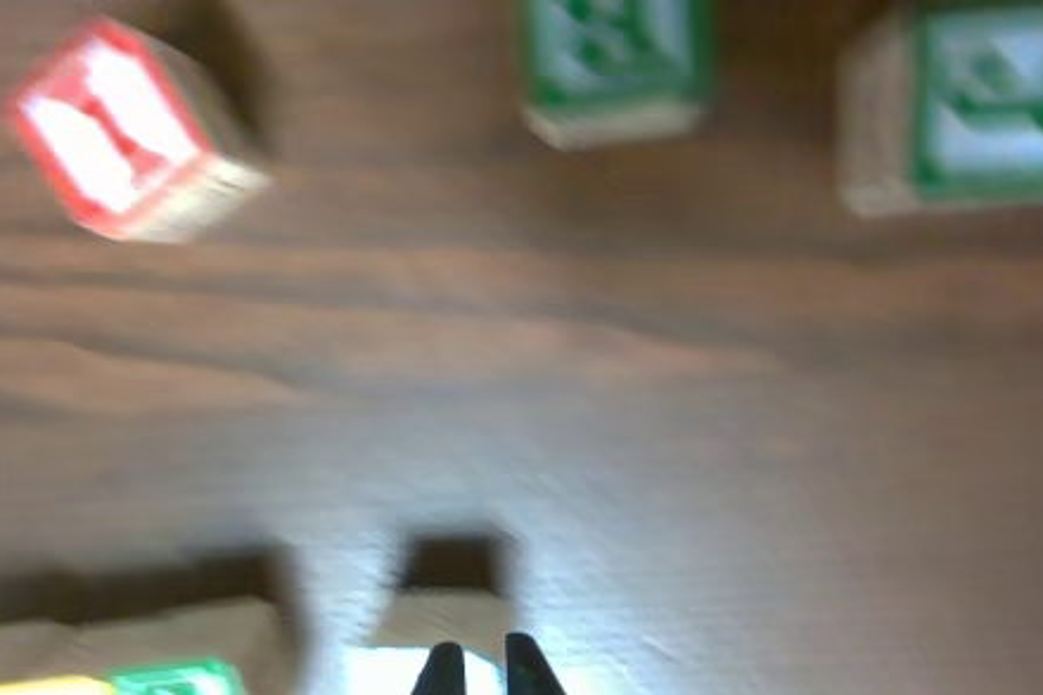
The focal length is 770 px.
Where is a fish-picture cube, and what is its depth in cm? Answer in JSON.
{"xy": [131, 134], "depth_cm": 14.7}
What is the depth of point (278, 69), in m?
0.17
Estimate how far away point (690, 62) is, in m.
0.13
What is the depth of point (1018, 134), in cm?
12.8
